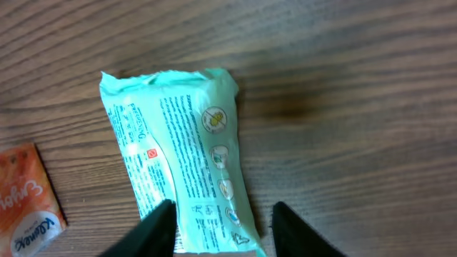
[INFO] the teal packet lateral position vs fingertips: 30 mm left.
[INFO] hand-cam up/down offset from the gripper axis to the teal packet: 29 mm up.
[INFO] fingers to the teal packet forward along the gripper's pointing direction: 45 mm.
